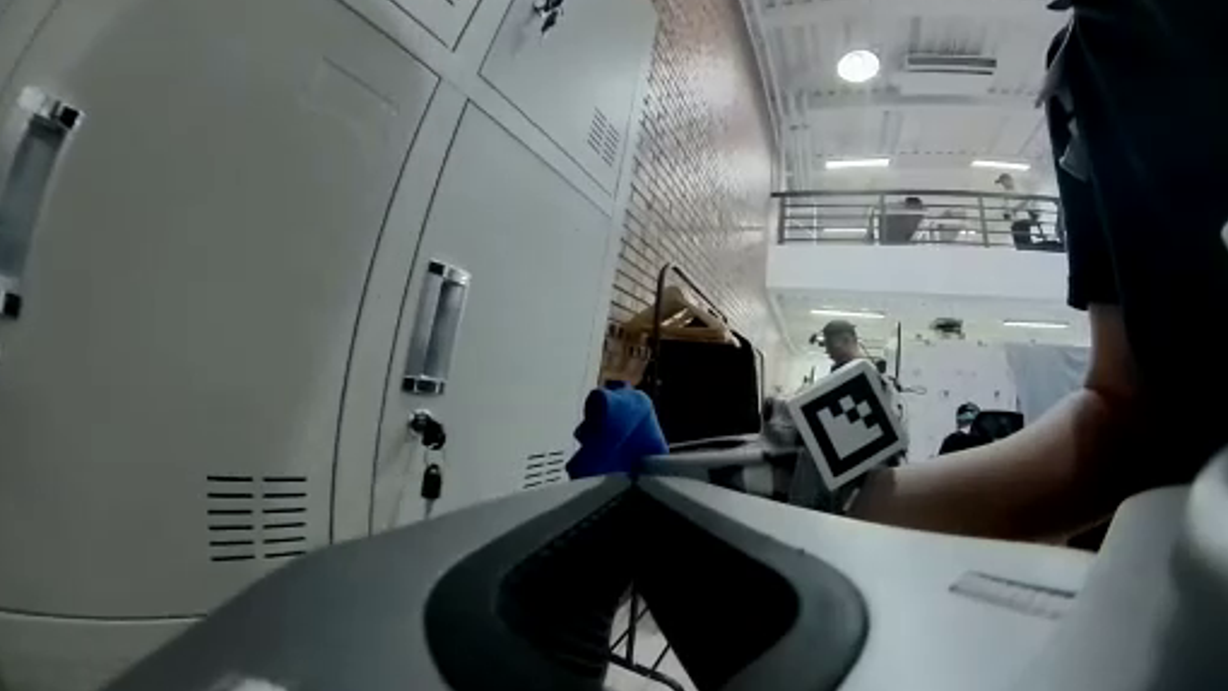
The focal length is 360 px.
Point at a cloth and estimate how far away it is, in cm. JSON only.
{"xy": [615, 429], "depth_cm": 26.6}
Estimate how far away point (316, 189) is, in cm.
18.5
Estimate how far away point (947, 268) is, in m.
4.16
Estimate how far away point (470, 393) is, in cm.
30.8
